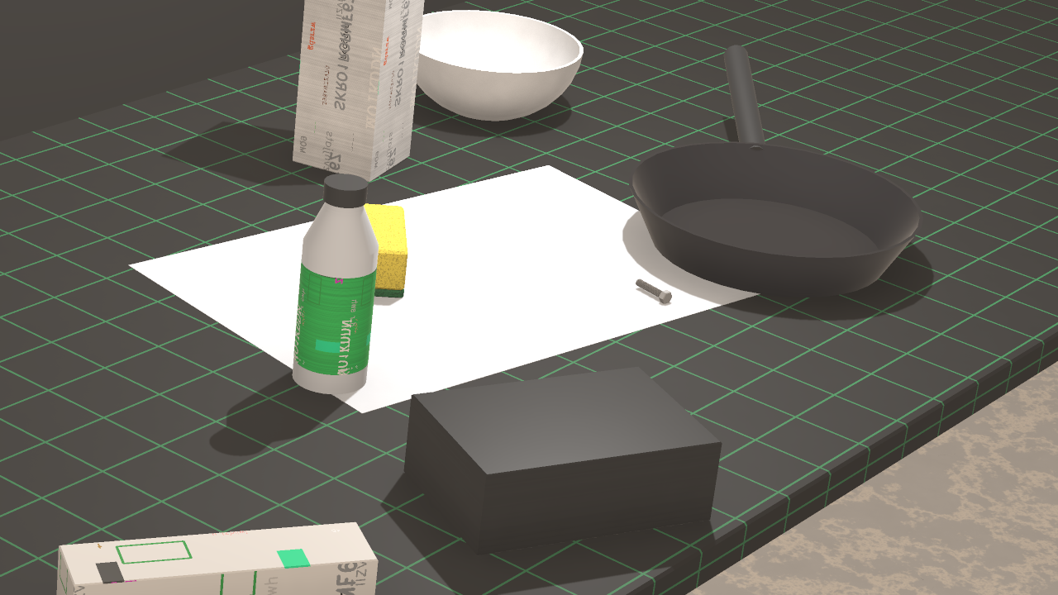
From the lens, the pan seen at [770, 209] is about 2.27 m away.
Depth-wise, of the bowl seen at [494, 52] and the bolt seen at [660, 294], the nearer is the bolt.
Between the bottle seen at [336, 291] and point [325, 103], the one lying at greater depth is point [325, 103].
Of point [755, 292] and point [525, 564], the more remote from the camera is point [755, 292].
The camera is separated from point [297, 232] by 2.13 m.
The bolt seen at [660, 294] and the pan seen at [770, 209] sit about 0.23 m from each other.
